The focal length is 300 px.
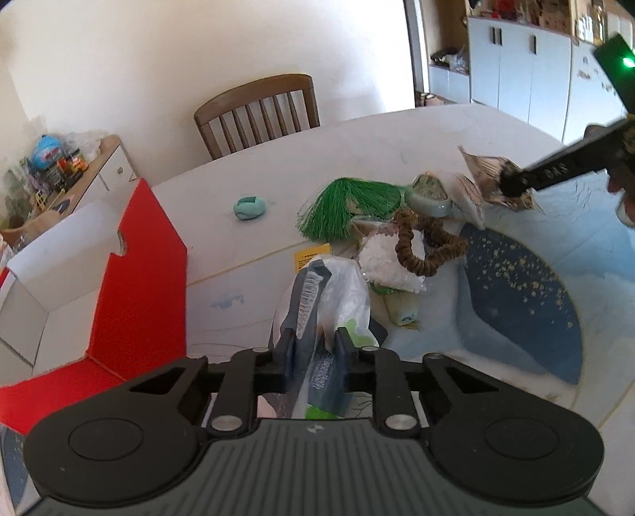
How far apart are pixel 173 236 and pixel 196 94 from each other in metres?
0.935

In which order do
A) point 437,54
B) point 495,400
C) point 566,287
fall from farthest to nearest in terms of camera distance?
point 437,54 > point 566,287 > point 495,400

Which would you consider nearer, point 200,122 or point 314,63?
point 200,122

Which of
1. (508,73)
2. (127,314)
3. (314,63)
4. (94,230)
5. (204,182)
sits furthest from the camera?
(508,73)

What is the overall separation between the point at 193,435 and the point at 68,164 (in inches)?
43.48

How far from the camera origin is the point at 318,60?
0.999 m

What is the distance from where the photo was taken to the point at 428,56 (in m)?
2.312

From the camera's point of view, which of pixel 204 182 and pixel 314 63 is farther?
pixel 314 63

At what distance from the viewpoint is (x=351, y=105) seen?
1.174 metres

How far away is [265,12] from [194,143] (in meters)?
0.603

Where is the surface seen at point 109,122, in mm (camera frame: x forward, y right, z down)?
(860, -804, -557)

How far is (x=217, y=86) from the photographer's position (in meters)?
0.946

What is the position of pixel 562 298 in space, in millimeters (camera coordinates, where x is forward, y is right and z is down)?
(196, 222, 30)

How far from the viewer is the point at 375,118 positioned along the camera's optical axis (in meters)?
0.518

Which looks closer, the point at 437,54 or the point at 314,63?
the point at 314,63

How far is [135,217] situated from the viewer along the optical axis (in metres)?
0.226

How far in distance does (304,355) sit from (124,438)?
83 mm

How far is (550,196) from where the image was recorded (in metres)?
0.288

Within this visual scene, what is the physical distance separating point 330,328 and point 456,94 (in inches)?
117.49

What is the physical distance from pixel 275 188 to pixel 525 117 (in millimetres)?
2317

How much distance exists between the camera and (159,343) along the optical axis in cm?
20.0

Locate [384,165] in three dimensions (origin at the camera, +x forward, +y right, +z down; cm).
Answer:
(39.0, 9.7, -13.8)

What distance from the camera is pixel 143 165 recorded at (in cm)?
103.4
